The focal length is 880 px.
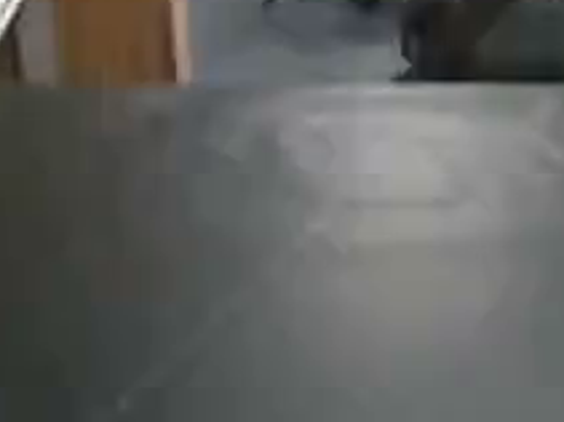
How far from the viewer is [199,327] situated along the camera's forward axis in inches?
12.69

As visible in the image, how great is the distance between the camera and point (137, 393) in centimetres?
29.0

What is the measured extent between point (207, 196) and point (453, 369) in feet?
0.502

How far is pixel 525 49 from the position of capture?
4.952ft

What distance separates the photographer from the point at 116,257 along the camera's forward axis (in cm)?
36.1

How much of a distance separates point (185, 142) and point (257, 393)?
7.55 inches

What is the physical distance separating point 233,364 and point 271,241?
0.082 meters

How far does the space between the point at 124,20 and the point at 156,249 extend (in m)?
0.711

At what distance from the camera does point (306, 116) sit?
0.484 metres

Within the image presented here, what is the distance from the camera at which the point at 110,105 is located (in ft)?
1.606

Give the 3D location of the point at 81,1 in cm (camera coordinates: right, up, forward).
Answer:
(-23.5, 24.7, 108.6)

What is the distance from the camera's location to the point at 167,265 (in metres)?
0.356

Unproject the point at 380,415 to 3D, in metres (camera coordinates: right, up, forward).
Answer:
(0.032, -0.067, 0.282)

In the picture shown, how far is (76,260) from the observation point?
0.359 metres

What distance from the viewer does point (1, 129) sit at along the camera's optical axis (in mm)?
463

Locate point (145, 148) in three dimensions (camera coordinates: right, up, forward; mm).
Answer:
(-67, 30, 449)
